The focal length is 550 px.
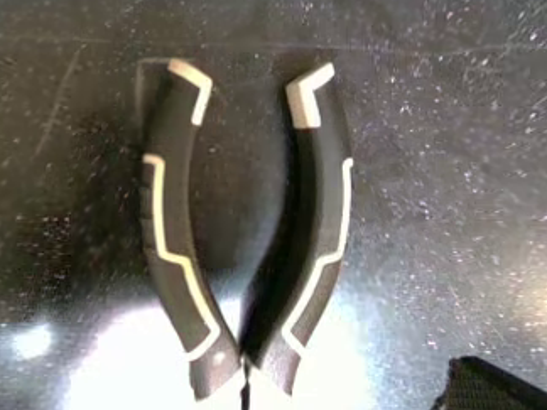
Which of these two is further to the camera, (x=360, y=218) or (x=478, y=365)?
(x=360, y=218)

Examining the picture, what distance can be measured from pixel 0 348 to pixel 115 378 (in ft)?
0.114

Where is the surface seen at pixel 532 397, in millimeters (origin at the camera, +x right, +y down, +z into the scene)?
(35, 27, 85)

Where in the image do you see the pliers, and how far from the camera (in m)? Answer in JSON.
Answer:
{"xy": [171, 243], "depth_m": 0.143}

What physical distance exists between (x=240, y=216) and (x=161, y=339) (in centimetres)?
4.4

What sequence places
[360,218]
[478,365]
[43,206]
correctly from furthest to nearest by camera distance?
[360,218]
[43,206]
[478,365]

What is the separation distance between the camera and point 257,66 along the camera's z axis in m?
0.160

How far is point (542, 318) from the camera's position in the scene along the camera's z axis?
0.194m

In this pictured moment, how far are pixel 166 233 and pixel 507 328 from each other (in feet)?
0.382

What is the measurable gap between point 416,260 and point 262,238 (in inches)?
1.93

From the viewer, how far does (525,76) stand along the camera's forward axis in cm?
18.3

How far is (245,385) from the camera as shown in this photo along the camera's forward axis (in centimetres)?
16.1

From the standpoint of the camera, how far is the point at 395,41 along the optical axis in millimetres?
170

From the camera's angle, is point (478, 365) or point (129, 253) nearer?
point (478, 365)

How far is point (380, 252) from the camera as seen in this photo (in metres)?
0.177

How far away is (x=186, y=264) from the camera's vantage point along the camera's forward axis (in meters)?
0.144

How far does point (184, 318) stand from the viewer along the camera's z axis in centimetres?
14.6

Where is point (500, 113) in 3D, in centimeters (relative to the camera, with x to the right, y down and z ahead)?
(6.8, -2.8, 18.2)
